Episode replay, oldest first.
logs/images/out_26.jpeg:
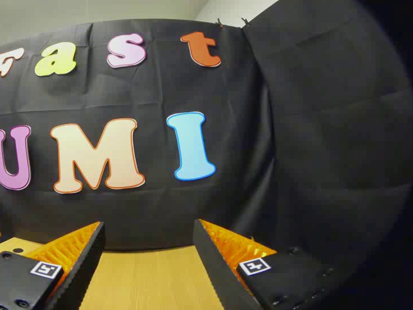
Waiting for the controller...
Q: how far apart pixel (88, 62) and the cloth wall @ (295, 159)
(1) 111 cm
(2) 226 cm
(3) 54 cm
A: 1
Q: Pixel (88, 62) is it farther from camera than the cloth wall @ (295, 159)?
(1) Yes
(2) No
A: 2
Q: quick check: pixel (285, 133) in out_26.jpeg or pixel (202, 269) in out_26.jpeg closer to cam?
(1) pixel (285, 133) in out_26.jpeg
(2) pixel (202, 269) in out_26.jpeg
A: 2
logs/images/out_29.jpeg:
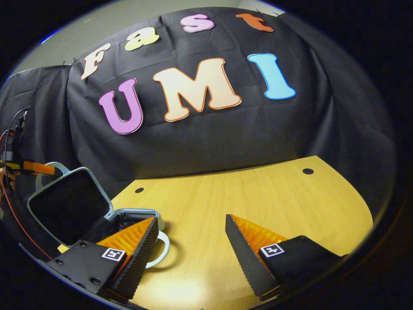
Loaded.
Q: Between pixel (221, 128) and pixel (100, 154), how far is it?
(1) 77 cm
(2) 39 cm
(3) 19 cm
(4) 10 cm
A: 1
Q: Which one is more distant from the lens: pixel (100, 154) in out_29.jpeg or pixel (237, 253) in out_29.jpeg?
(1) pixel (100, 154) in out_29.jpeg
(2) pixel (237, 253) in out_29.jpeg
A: 1
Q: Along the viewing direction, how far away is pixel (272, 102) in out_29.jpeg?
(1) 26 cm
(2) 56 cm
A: 2
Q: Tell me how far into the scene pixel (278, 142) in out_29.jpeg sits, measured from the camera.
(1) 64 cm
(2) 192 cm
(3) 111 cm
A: 1
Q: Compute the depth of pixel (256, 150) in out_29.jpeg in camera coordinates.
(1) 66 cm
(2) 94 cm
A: 1
